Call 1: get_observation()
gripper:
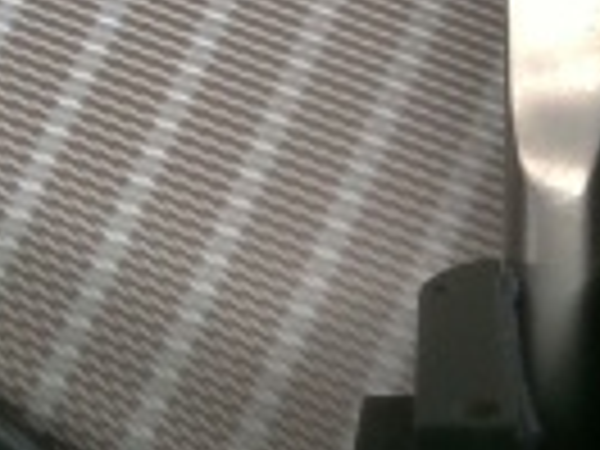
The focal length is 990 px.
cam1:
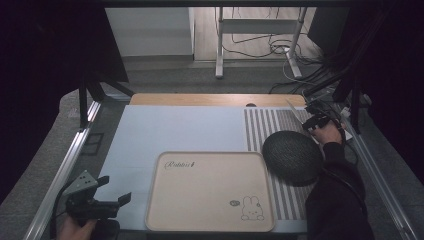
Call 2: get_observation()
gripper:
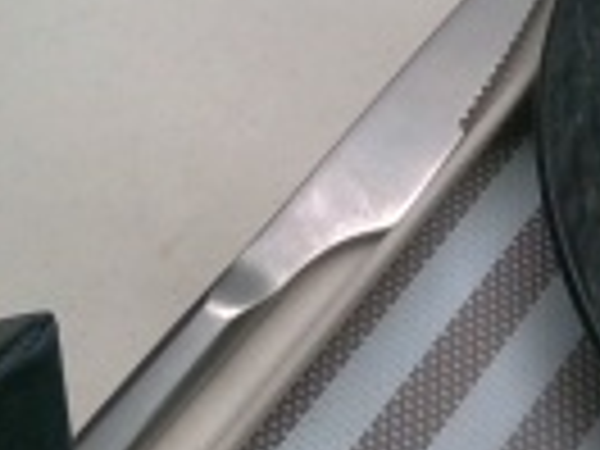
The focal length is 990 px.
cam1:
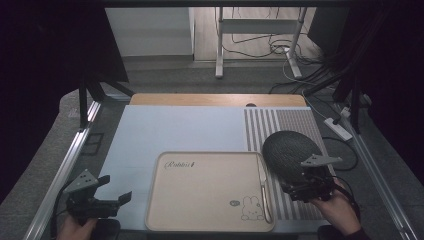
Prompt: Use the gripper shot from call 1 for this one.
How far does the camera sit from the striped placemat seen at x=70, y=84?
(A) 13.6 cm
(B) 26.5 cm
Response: A

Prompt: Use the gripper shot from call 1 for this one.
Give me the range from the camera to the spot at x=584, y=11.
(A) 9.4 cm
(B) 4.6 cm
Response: A

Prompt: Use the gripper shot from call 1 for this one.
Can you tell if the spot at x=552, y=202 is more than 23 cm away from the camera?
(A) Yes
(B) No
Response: B

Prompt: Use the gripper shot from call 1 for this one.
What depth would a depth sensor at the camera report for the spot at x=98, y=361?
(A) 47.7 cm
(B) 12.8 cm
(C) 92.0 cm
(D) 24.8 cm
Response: B

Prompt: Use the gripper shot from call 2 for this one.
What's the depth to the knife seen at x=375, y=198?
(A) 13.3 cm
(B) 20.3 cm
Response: B

